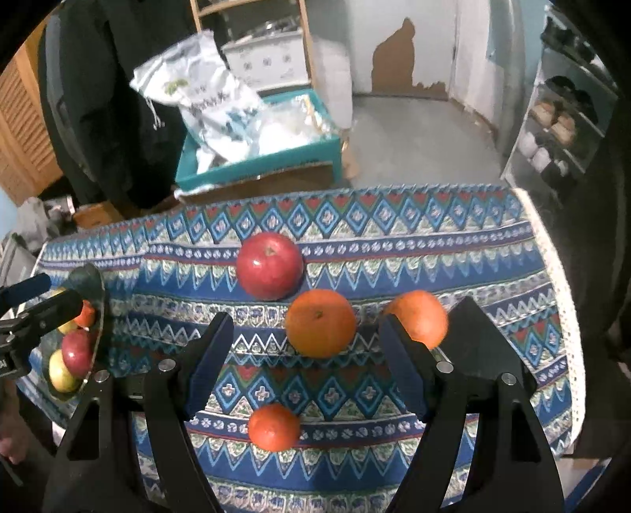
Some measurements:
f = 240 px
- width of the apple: 7 centimeters
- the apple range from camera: 23 centimeters
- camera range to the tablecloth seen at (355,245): 29 centimeters
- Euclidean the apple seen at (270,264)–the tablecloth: 11 centimeters
